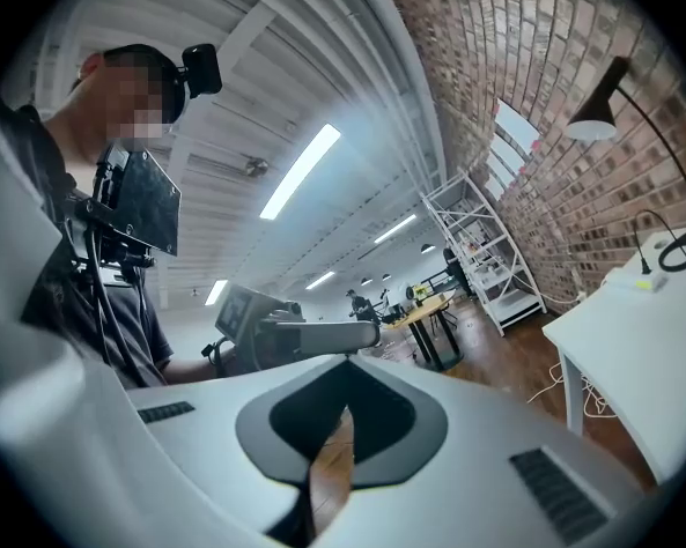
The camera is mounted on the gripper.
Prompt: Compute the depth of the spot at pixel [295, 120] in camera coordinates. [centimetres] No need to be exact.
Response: Around 135 centimetres.

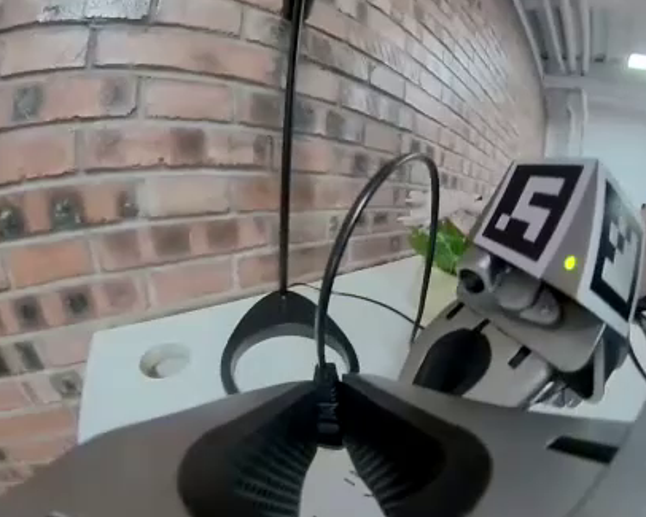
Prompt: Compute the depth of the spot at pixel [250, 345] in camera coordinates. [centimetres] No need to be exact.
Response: Around 26 centimetres.

